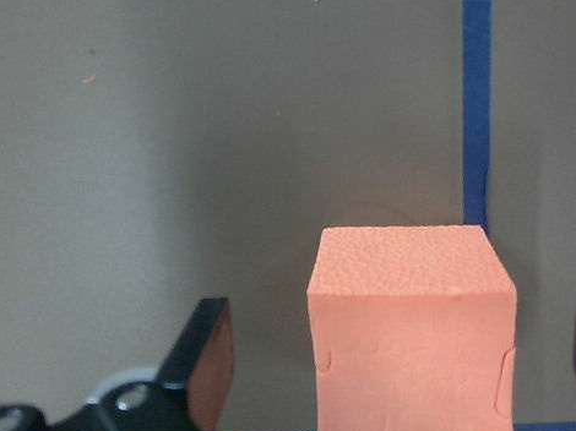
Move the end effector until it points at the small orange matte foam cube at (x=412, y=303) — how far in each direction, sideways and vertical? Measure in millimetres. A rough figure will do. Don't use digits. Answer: Right three millimetres, up one millimetre
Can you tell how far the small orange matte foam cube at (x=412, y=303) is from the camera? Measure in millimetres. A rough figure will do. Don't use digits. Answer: One hundred sixty-one millimetres
